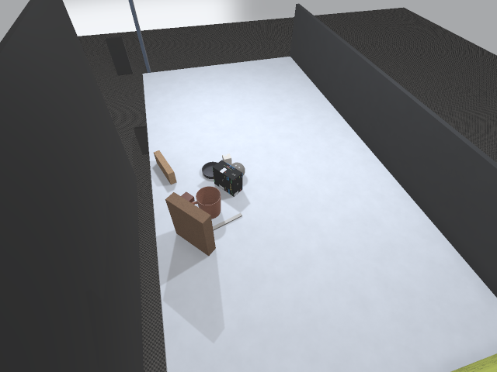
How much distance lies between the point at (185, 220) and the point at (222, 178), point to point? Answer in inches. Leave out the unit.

10.9

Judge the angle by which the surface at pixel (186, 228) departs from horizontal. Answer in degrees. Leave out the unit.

90

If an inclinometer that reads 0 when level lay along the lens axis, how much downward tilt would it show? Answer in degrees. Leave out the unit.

49

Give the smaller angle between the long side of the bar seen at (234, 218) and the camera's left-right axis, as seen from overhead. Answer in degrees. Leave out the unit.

32

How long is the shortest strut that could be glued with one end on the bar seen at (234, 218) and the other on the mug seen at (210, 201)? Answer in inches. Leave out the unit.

1.3

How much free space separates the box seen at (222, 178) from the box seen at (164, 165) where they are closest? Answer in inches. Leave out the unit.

6.0

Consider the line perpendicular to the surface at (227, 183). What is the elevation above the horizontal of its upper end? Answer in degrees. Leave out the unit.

0

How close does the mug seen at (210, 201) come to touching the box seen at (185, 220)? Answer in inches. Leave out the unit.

1.5

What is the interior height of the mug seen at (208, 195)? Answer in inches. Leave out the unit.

3.4

